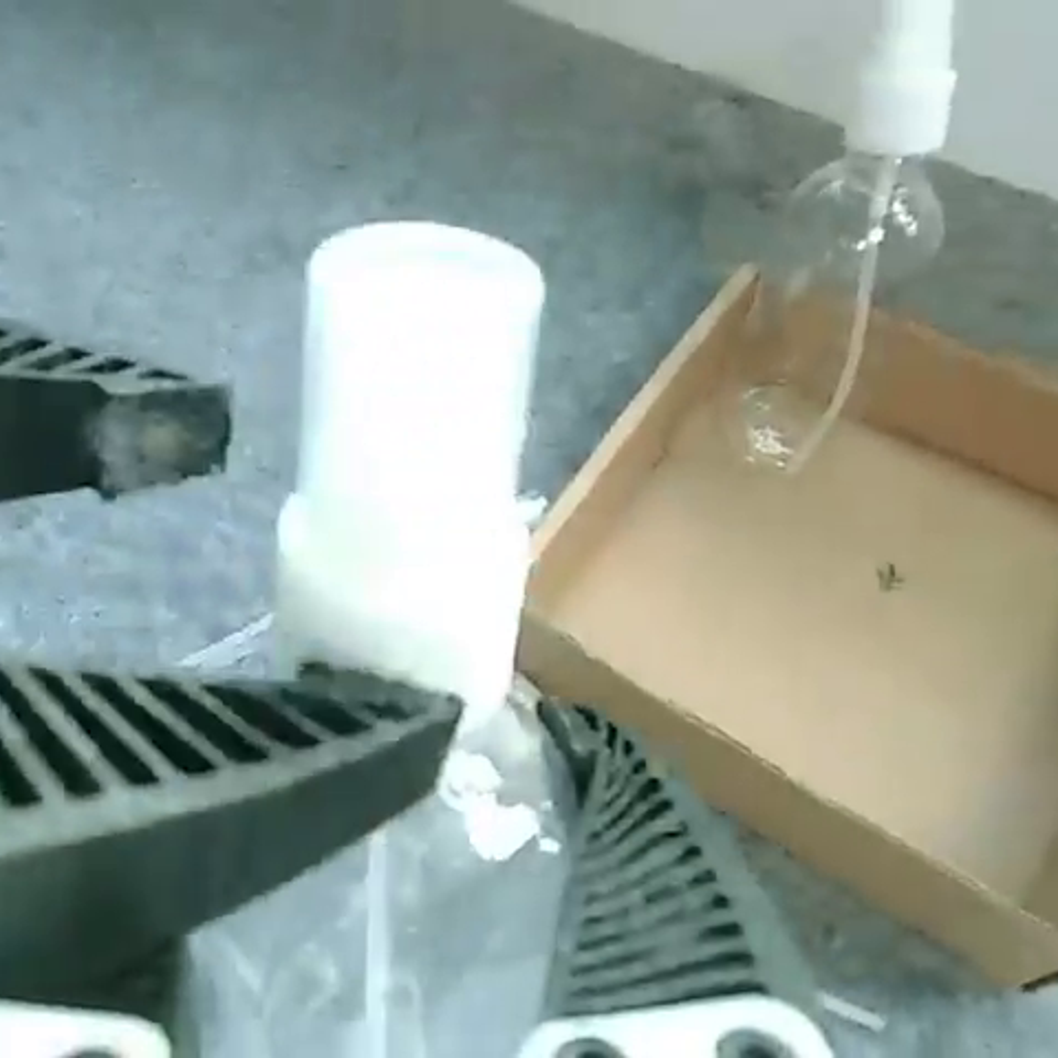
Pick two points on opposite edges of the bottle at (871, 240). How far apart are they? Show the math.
Physical span: about 3.9 cm
Edges: (786, 200), (924, 266)
Span in pixels = sqrt((924 - 786)^2 + (266 - 200)^2) = 153 px
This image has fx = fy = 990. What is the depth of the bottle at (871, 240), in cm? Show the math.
Depth = focal length * physical span / span in pixels = 990 * 3.9 / 153 = 25.2 cm
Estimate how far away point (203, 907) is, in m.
0.080
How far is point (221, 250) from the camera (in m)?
0.390
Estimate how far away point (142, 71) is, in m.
0.464
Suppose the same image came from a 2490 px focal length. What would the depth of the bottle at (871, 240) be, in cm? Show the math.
Depth = focal length * physical span / span in pixels = 2490 * 3.9 / 153 = 63.5 cm
